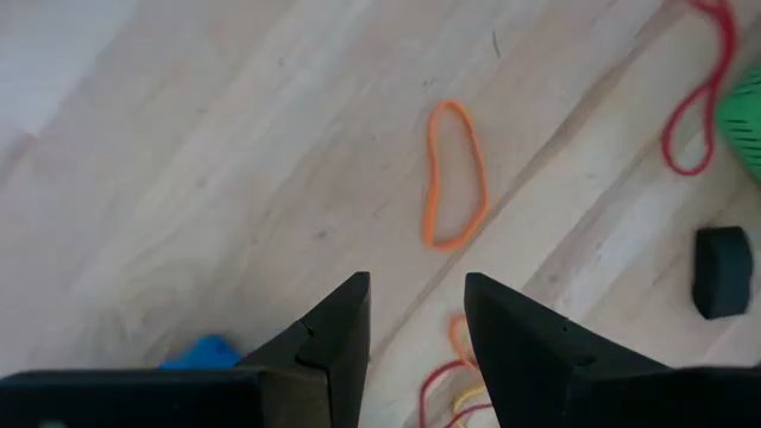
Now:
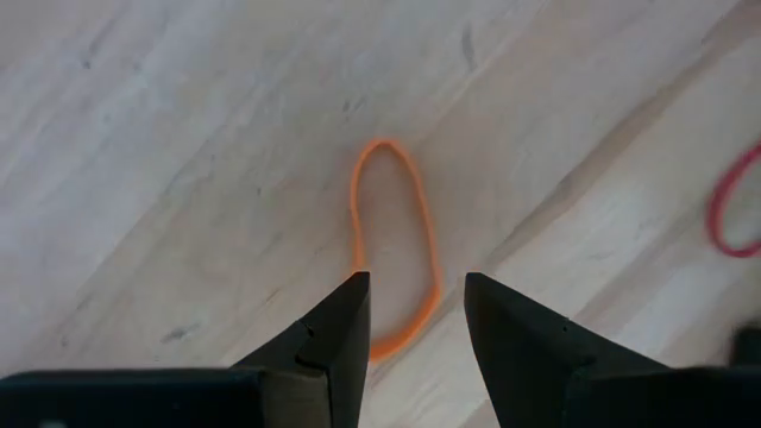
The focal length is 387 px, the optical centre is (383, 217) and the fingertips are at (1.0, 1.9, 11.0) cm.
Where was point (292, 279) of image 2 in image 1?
[392, 196]
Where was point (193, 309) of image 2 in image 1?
[329, 218]
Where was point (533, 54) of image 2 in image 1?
[534, 45]
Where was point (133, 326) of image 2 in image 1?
[294, 229]
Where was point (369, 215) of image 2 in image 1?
[441, 150]
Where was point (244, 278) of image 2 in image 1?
[362, 196]
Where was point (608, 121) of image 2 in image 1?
[585, 86]
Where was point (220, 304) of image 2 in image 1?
[346, 215]
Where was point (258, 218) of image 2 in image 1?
[372, 155]
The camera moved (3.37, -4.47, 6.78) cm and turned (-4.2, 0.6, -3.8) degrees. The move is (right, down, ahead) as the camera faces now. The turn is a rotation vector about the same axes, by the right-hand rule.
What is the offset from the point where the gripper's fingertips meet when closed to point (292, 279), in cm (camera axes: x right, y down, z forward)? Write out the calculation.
Match in image 1: (392, 196)
Lens distortion: small
With the camera's turn undone = (392, 196) rotated by (4.2, -0.6, 3.8) degrees = (390, 168)
Parallax in y = 168 - 279 = -111 px
Pixels from centre = 168 - 217 = -49 px
Depth = (focal length * move down - pixels from centre * move ahead) / parallax = (387 * (-4.47) - (-49) * 6.78) / (-111) = (-1729.89 - (-332.22)) / (-111) = -1397.67 / (-111) = 12.6 cm
Right of the camera = (x - centre x) * depth / focal length = (292 - 383) * 12.6 / 387 = -3.0 cm
Down from the camera = (y - centre y) * depth / focal length = (279 - 217) * 12.6 / 387 = 2.0 cm
From the fingertips = (right, down, depth) - fingertips = (-3.0, 2.0, 12.6) - (1.0, 1.9, 11.0) = (-4.0, 0.1, 1.6) cm
Between the fingers? maybe
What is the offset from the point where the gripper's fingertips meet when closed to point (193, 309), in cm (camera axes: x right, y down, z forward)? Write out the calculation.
Match in image 1: (329, 218)
Lens distortion: small
With the camera's turn undone = (329, 218) rotated by (4.2, -0.6, 3.8) degrees = (326, 186)
Parallax in x = 326 - 193 = 133 px
Pixels from centre = 326 - 383 = -57 px
Depth = (focal length * move right - pixels from centre * move ahead) / parallax = (387 * 3.37 - (-57) * 6.78) / 133 = (1304.19 - (-386.46)) / 133 = 1690.65 / 133 = 12.7 cm
Right of the camera = (x - centre x) * depth / focal length = (193 - 383) * 12.7 / 387 = -6.2 cm
Down from the camera = (y - centre y) * depth / focal length = (309 - 217) * 12.7 / 387 = 3.0 cm
From the fingertips = (right, down, depth) - fingertips = (-6.2, 3.0, 12.7) - (1.0, 1.9, 11.0) = (-7.2, 1.1, 1.7) cm
Between the fingers? no
